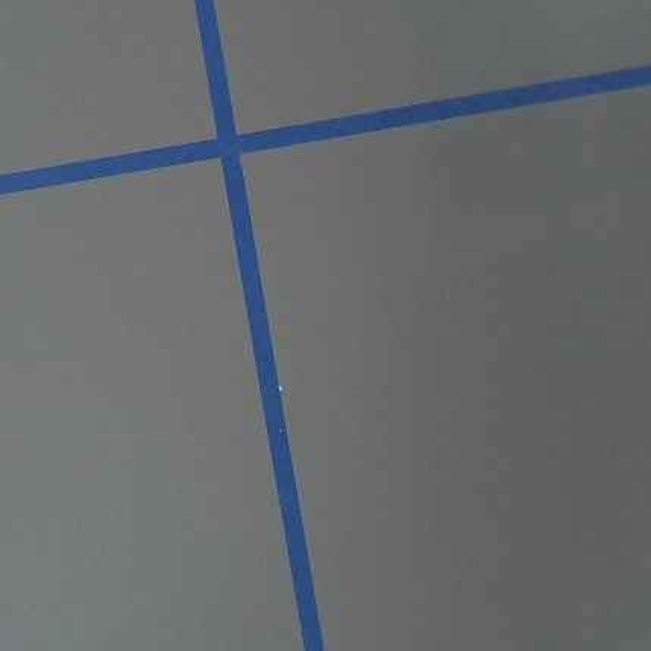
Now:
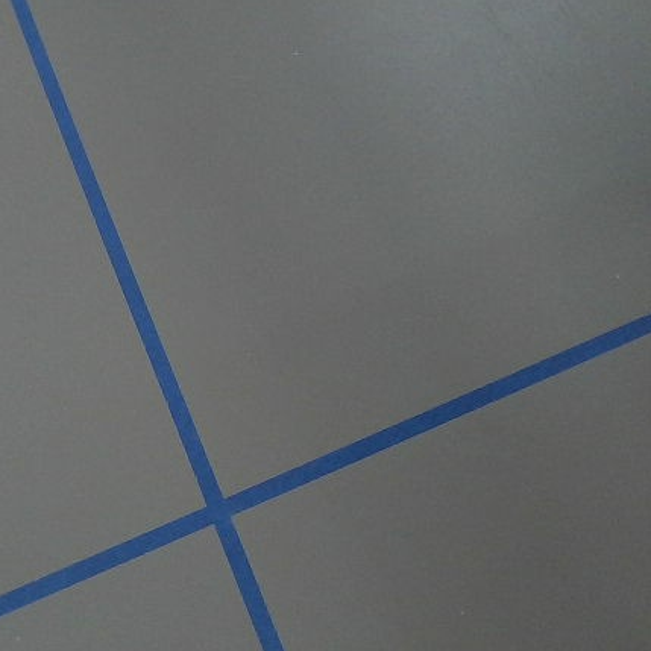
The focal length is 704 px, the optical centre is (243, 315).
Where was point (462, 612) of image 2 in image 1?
[445, 297]
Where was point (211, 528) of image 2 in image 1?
[217, 160]
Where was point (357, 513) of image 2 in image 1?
[369, 181]
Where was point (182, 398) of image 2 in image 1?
[216, 20]
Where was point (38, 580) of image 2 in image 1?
[29, 171]
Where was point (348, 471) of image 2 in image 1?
[371, 137]
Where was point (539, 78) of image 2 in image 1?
out of view
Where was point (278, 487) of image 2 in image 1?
[295, 136]
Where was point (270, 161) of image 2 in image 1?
out of view
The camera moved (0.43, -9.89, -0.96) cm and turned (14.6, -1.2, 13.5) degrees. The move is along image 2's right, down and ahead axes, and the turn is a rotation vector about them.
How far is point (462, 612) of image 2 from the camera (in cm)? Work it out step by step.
Same point in image 1: (445, 297)
Lens distortion: small
Corrected for the turn = (445, 297) rotated by (-14.6, 1.2, -13.5) degrees = (476, 428)
Shift in y = 428 − 612 = -184 px
Pixels from centre = 428 − 315 = 113 px
Depth = (focal length × move down − pixels from centre × move ahead) / shift = (704 × (-9.89) − 113 × (-0.96)) / (-184) = (-6962.56 − (-108.48)) / (-184) = -6854.08 / (-184) = 37.3 cm
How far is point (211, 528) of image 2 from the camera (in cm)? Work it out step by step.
Same point in image 1: (217, 160)
Lens distortion: small
Corrected for the turn = (217, 160) rotated by (-14.6, 1.2, -13.5) degrees = (218, 349)
Shift in y = 349 − 528 = -179 px
Pixels from centre = 349 − 315 = 34 px
Depth = (focal length × move down − pixels from centre × move ahead) / shift = (704 × (-9.89) − 34 × (-0.96)) / (-179) = (-6962.56 − (-32.64)) / (-179) = -6929.92 / (-179) = 38.7 cm
